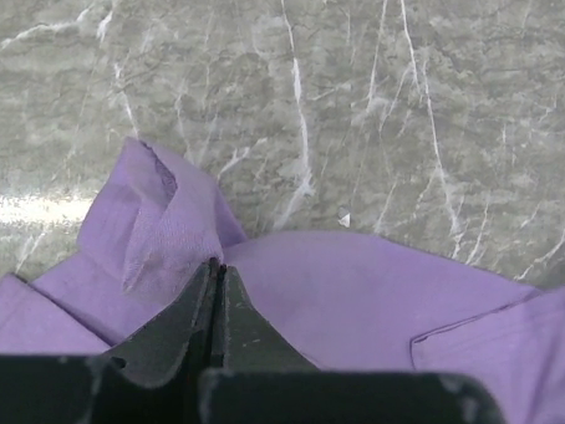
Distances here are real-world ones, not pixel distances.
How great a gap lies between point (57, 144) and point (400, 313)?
27.6cm

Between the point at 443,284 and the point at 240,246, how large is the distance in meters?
0.162

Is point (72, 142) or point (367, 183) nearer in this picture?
point (72, 142)

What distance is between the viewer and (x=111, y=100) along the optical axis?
33.0 centimetres

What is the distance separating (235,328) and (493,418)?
6.4 centimetres

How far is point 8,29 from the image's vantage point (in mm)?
313

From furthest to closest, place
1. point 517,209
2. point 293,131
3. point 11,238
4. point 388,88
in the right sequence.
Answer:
1. point 517,209
2. point 388,88
3. point 293,131
4. point 11,238

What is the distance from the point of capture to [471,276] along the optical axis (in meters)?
0.394

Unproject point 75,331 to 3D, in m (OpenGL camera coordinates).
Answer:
(-0.136, -0.078, -0.308)

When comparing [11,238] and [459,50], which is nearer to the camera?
[11,238]

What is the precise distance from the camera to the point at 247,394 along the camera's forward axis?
32 mm

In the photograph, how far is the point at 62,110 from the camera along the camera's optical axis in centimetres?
32.1

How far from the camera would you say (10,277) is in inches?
11.97

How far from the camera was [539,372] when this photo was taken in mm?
389

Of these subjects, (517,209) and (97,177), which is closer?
(97,177)

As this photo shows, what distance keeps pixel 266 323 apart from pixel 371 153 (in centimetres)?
30.3

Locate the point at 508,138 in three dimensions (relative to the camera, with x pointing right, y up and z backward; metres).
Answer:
(0.185, 0.061, -0.418)

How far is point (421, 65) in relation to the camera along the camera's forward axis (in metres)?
0.398

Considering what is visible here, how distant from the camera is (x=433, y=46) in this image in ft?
1.320

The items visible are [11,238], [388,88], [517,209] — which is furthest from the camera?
[517,209]

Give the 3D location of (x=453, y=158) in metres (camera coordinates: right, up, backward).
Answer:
(0.136, 0.043, -0.403)

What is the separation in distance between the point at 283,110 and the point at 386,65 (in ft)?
0.306

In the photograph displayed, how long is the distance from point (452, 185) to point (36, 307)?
1.056 ft
